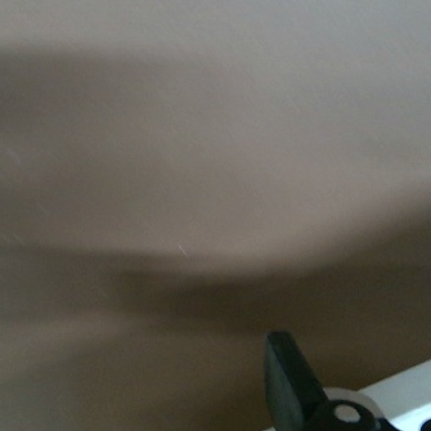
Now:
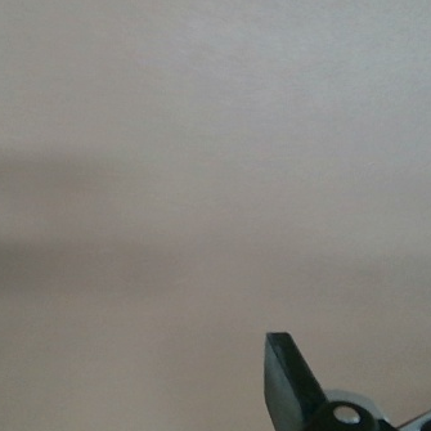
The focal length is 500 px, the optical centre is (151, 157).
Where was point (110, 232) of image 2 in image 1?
out of view
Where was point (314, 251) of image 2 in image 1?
[302, 116]
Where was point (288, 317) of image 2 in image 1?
[242, 243]
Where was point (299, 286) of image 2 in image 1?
[266, 185]
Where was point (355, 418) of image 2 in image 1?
on the gripper
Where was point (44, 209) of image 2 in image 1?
out of view
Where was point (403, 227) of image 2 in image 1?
out of view
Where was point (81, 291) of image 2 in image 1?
out of view
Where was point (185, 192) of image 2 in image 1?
out of view
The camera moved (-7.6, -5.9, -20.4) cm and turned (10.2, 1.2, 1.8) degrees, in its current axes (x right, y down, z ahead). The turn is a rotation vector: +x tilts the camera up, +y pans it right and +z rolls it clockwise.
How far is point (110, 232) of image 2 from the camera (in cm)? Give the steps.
Same point in image 1: out of view, so can't triangulate
Depth ≈ 38.7 cm
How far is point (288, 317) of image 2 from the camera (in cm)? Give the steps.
Same point in image 1: (242, 243)
Lens distortion: small
Without the rotation = (242, 243) rotated by (-10.2, -1.2, -1.8) degrees = (239, 335)
Disparity in x = 239 − 288 = -49 px
Pixels from centre = 239 − 151 = 88 px
Depth = (focal length × move right − pixels from centre × move ahead) / disparity = (500 × (-7.6) − 88 × (-20.4)) / (-49) = (-3800 − (-1795.2)) / (-49) = -2004.8 / (-49) = 40.9 cm
